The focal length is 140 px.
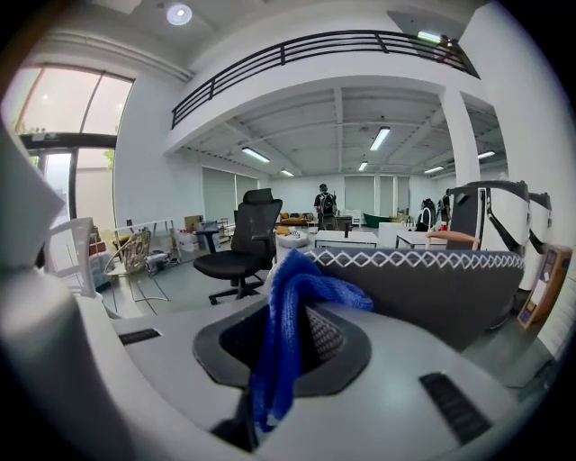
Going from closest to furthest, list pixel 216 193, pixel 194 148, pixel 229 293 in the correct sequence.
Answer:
pixel 229 293, pixel 194 148, pixel 216 193

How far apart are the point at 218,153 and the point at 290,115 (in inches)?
104.54

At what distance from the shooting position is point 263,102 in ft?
4.890

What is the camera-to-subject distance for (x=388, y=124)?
208.4 cm

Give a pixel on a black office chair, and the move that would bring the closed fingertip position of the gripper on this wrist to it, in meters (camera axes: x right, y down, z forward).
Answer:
(241, 246), offset (-0.466, 0.132, 1.183)

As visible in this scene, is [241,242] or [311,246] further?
[311,246]

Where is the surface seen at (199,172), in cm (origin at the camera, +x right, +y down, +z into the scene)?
(-271.4, -165.6, 348.4)

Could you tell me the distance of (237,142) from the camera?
3.094 metres

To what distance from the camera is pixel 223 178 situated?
14.628 feet

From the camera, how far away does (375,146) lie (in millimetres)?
2647

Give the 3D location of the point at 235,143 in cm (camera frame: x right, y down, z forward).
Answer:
(-144.4, -223.1, 314.0)

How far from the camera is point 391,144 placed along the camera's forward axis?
9.654 feet

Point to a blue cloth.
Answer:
(286, 311)

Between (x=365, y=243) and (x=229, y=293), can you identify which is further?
(x=365, y=243)

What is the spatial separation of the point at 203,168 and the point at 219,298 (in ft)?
13.381

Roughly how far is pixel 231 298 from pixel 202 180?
3861mm

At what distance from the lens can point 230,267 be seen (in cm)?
80.3

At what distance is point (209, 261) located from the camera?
0.895 meters

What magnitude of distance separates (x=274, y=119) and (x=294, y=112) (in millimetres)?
437
